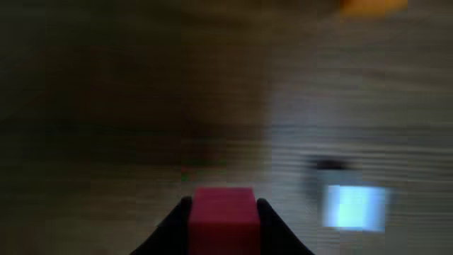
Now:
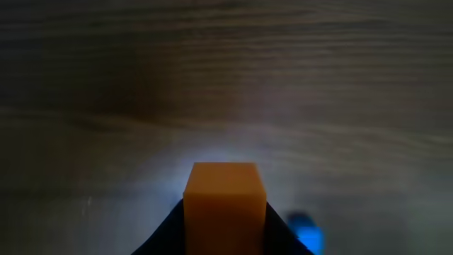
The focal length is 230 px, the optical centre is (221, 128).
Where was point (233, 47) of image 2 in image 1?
out of view
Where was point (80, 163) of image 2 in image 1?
[176, 89]
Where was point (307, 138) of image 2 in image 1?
out of view
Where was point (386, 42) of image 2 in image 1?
out of view
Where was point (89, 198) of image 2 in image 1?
[191, 142]
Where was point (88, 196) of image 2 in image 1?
[190, 139]
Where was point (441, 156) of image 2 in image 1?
out of view
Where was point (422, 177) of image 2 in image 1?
out of view
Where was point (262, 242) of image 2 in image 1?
on the gripper
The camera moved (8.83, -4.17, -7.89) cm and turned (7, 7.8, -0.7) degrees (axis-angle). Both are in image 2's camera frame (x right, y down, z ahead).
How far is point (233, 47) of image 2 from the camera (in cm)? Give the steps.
Same point in image 1: out of view, so can't triangulate
Depth ≈ 23.5 cm
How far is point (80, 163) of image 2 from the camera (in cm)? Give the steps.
Same point in image 1: (176, 89)
Lens distortion: small
With the camera's turn undone = (176, 89) rotated by (-7, -7.8, 0.7) degrees = (144, 116)
Parallax in x = 144 - 80 = 64 px
Pixels from centre = 144 - 221 = -77 px
Depth = (focal length × move right - pixels from centre × move ahead) / parallax = (230 × 8.83 - (-77) × (-7.89)) / 64 = (2030.9 - 607.53) / 64 = 1423.37 / 64 = 22.2 cm
